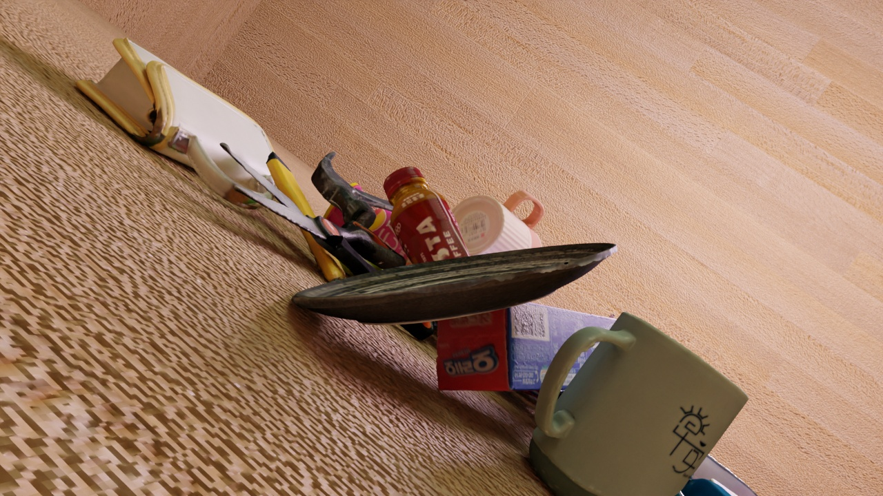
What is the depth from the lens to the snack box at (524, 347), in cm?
45.2
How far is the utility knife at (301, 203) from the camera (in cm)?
51.3
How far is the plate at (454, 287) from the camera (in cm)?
35.4
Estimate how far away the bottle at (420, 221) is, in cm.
57.9
